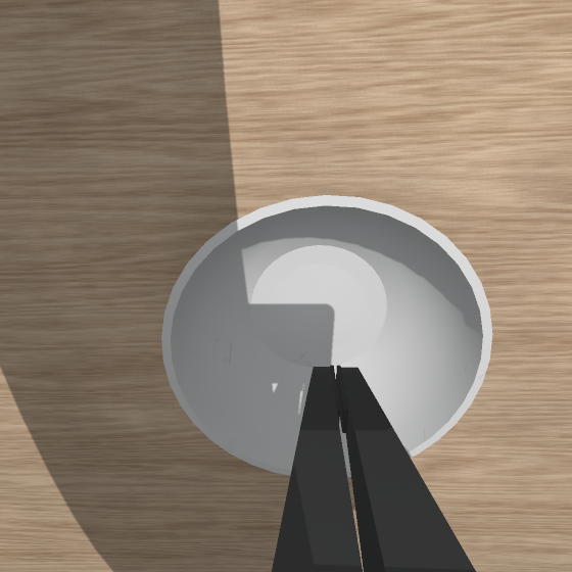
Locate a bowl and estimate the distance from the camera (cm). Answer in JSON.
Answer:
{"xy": [324, 316], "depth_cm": 16.5}

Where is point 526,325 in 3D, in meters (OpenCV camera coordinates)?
(0.107, 0.017, 0.168)

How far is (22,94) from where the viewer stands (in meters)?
0.139

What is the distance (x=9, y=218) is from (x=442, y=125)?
175mm

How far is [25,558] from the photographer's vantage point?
9.56 inches

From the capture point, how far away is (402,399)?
156 millimetres

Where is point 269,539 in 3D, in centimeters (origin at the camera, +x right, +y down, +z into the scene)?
(-1.0, 15.3, 22.9)

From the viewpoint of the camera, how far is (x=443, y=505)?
0.213m

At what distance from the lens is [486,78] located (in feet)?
0.434

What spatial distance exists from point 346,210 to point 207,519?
201 millimetres

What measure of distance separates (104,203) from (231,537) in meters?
0.204

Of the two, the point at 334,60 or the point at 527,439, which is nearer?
the point at 334,60

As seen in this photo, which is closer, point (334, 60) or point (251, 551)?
point (334, 60)

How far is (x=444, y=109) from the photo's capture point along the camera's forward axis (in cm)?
13.6

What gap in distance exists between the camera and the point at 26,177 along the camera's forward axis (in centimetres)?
15.0

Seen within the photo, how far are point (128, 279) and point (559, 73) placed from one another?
0.181 metres

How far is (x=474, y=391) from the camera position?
0.131m
